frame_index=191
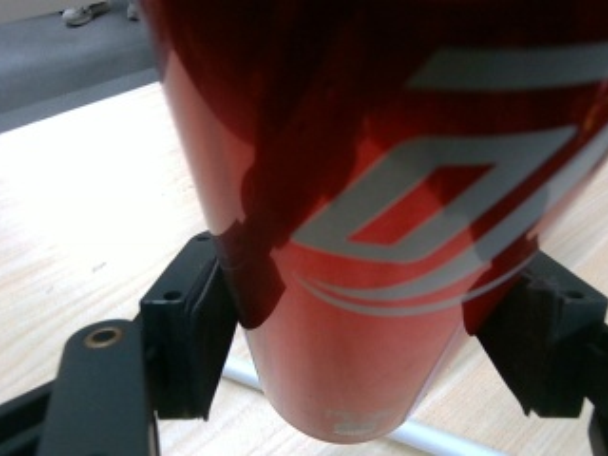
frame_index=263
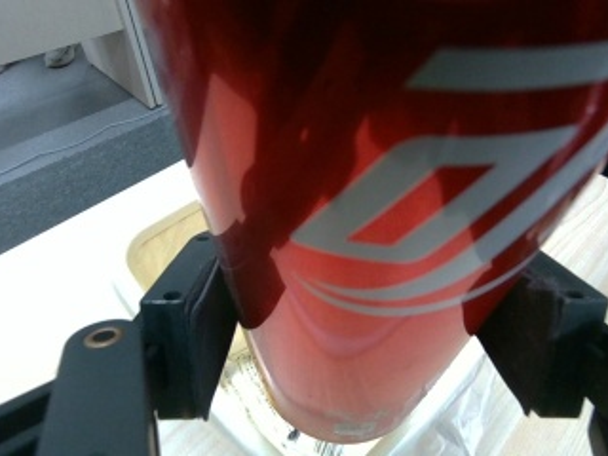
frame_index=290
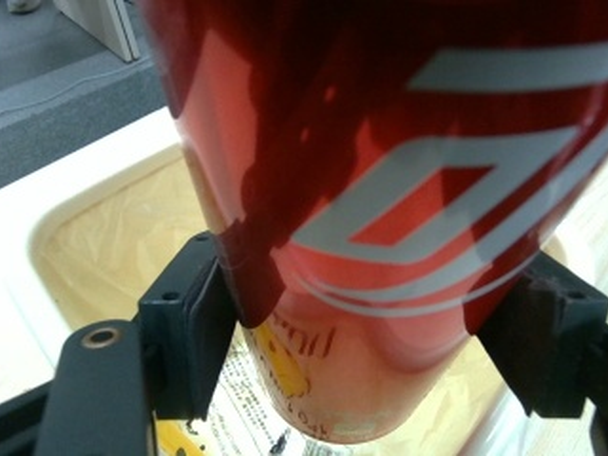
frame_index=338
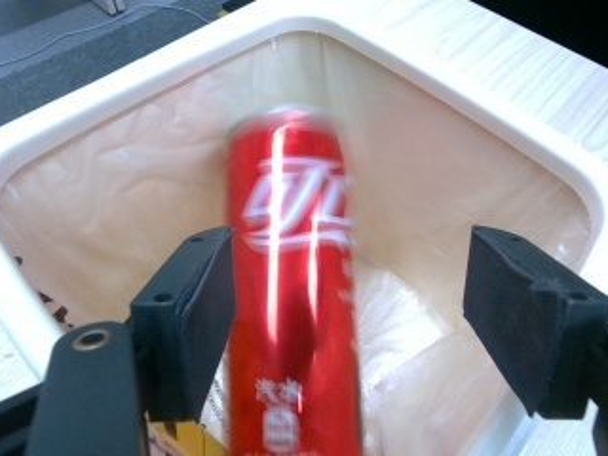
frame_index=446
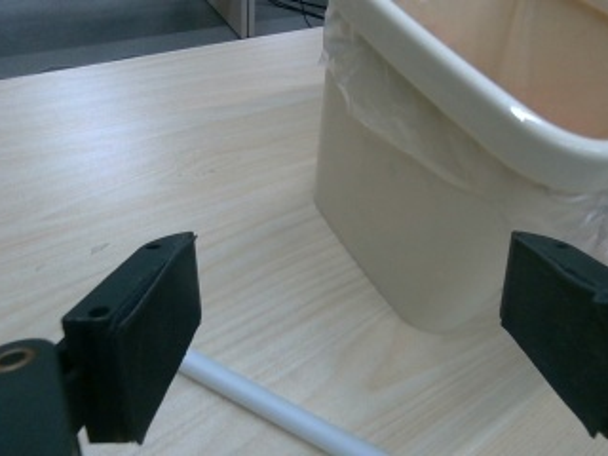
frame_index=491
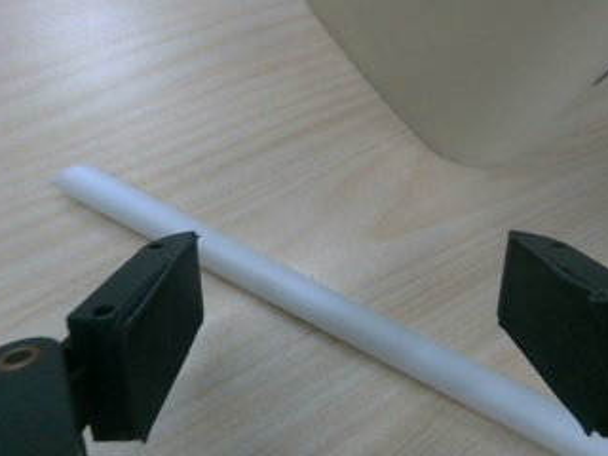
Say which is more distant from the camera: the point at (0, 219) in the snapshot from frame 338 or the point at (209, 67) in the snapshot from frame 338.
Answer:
When the point at (0, 219) in the snapshot from frame 338 and the point at (209, 67) in the snapshot from frame 338 are compared by camera distance, the farther is the point at (209, 67) in the snapshot from frame 338.
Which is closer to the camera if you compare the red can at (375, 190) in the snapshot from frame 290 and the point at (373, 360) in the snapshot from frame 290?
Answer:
Between the red can at (375, 190) in the snapshot from frame 290 and the point at (373, 360) in the snapshot from frame 290, the one that comes first in depth is the red can at (375, 190) in the snapshot from frame 290.
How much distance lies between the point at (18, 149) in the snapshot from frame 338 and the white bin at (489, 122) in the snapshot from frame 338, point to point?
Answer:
The 3D distance between the point at (18, 149) in the snapshot from frame 338 and the white bin at (489, 122) in the snapshot from frame 338 comes to 155 mm.
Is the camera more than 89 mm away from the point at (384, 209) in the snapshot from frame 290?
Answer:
No
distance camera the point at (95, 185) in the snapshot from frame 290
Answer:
From where the picture was taken, the point at (95, 185) in the snapshot from frame 290 is about 152 mm away.
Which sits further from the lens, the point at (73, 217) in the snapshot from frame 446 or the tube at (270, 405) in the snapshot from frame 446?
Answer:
Of the tube at (270, 405) in the snapshot from frame 446 and the point at (73, 217) in the snapshot from frame 446, the camera is farther from the point at (73, 217) in the snapshot from frame 446.
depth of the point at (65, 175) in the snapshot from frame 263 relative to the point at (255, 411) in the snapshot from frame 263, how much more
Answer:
With the point at (255, 411) in the snapshot from frame 263 set to zero depth, the point at (65, 175) in the snapshot from frame 263 sits at 1132 mm.
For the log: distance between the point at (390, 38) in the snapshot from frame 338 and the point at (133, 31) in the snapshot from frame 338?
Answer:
The estimated distance from the point at (133, 31) in the snapshot from frame 338 to the point at (390, 38) in the snapshot from frame 338 is 1548 mm.
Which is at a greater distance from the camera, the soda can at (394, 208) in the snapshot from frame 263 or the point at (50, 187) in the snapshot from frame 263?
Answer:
Comparing the point at (50, 187) in the snapshot from frame 263 and the soda can at (394, 208) in the snapshot from frame 263, the more distant object is the point at (50, 187) in the snapshot from frame 263.
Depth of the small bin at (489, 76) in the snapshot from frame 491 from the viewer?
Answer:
The small bin at (489, 76) in the snapshot from frame 491 appears at a camera distance of 127 mm.
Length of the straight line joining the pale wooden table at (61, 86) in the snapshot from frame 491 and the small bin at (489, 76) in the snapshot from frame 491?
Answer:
The distance separating the pale wooden table at (61, 86) in the snapshot from frame 491 and the small bin at (489, 76) in the snapshot from frame 491 is roughly 159 mm.
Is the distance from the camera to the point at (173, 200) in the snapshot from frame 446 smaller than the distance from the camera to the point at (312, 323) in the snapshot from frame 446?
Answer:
No
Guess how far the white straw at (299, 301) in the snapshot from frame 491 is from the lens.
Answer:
From where the picture was taken, the white straw at (299, 301) in the snapshot from frame 491 is about 127 mm away.
